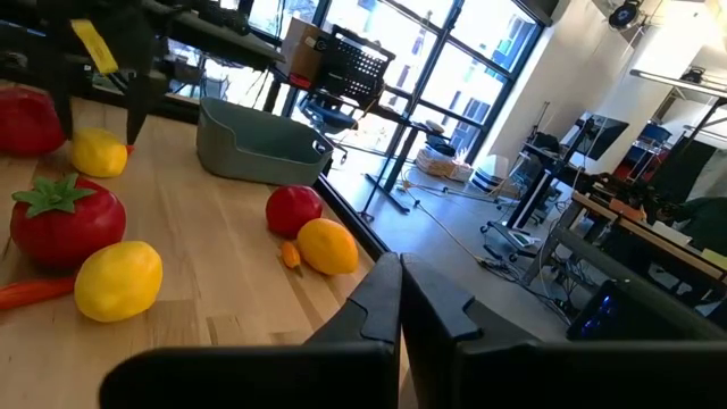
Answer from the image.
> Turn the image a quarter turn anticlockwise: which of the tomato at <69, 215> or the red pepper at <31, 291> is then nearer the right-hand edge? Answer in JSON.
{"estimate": "the red pepper"}
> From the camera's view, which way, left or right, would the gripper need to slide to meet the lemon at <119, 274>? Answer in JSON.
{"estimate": "left"}
